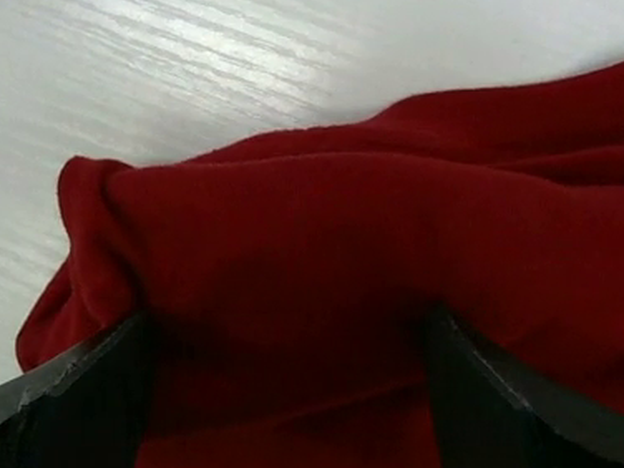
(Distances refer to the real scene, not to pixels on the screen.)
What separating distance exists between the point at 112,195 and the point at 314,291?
0.151 ft

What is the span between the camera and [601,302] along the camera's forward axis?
141 millimetres

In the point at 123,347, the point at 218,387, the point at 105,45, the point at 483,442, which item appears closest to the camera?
the point at 483,442

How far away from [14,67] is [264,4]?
71 millimetres

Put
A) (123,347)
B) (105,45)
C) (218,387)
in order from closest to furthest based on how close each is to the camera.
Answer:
(123,347), (218,387), (105,45)

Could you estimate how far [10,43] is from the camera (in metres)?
0.176

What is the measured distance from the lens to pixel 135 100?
17.7cm

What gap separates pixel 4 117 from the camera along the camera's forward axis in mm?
180

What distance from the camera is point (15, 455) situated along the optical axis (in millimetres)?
80

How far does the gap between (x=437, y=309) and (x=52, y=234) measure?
112 millimetres

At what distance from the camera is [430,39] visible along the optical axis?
0.169m

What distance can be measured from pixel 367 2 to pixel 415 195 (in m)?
0.062

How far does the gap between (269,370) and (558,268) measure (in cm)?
6.7

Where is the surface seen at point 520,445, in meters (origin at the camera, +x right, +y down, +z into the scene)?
(0.026, 0.026, 0.082)

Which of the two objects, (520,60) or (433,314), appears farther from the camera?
(520,60)

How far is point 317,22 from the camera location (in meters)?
0.170

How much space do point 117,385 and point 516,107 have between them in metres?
0.110

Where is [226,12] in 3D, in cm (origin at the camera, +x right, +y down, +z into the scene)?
(-2.2, -5.8, 17.1)

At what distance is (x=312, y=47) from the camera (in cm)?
17.1

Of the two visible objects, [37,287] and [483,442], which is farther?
[37,287]

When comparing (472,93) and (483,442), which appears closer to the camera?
(483,442)

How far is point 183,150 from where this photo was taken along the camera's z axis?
0.179m

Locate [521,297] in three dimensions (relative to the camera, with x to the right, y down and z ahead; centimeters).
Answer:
(4.4, 1.3, 13.8)
